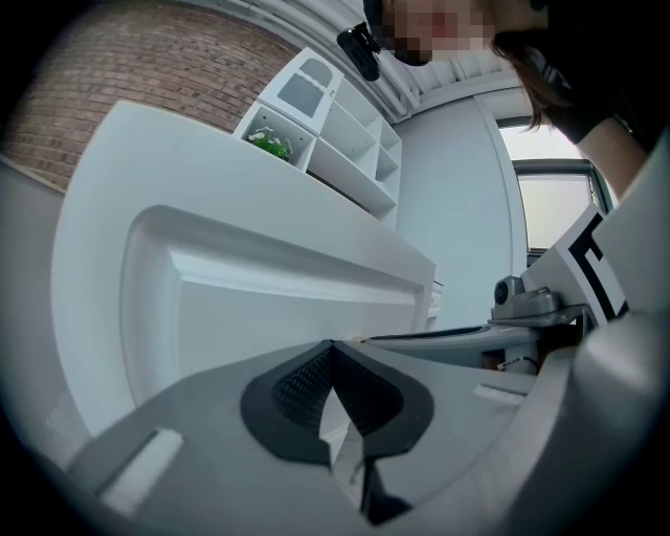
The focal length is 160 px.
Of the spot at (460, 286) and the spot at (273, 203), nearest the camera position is the spot at (273, 203).
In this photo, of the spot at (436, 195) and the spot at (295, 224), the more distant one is the spot at (436, 195).
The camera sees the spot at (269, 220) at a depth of 94mm.
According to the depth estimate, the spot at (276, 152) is 527mm from the camera.
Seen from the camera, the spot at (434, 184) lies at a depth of 1126mm.
